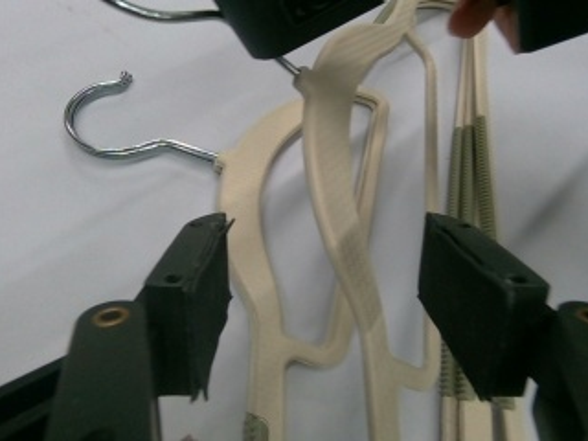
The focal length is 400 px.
<question>Quick one: depth of pixel (410, 403), in cm? Digits only.</question>
<answer>15.4</answer>
<question>How much greater is the camera distance to pixel (294, 184) than to pixel (223, 265), in cm? Digits only.</question>
<answer>10.0</answer>
<question>how far away is pixel (94, 81) from the camera in this shot
I need it in cm. Digits only.</question>
<answer>20.4</answer>
